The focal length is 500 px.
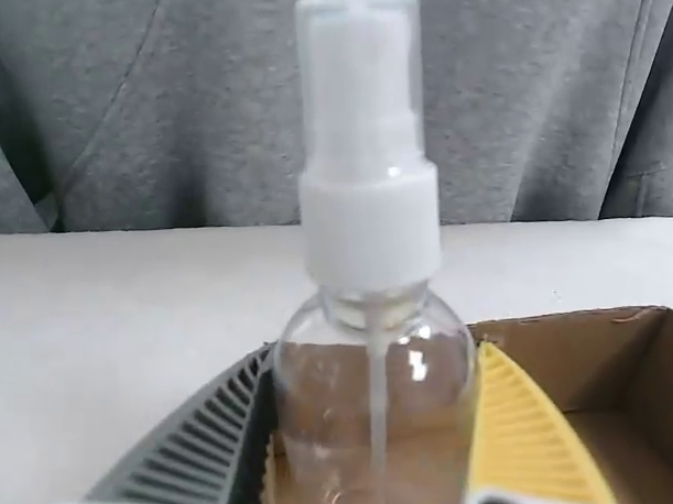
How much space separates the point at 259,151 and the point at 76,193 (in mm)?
115

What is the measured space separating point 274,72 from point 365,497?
206 mm

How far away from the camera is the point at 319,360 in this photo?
9.4 centimetres

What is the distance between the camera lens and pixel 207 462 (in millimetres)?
85

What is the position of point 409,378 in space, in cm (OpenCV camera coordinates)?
(1.4, 2.4, 9.4)

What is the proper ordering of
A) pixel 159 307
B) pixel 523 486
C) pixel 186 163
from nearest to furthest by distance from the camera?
pixel 523 486
pixel 159 307
pixel 186 163

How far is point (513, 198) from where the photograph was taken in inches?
11.93

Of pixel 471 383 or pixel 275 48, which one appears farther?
pixel 275 48

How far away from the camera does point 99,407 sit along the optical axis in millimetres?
182

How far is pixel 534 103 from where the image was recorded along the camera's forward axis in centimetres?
26.9

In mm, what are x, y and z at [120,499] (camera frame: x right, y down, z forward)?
(-33, 38, 76)

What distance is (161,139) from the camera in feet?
0.885

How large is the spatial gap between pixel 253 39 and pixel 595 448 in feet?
0.735

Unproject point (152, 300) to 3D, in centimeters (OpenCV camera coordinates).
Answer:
(-8.5, 2.3, 23.0)

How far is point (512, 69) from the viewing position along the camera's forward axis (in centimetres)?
25.7

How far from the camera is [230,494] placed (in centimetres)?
8.0

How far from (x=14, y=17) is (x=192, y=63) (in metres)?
0.086

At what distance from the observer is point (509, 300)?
24.4 cm

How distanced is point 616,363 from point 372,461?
131mm

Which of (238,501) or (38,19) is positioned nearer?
(238,501)

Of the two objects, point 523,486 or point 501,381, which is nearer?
point 523,486

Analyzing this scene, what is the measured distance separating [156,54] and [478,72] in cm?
16.0

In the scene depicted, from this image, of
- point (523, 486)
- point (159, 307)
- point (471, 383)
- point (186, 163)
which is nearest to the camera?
point (523, 486)
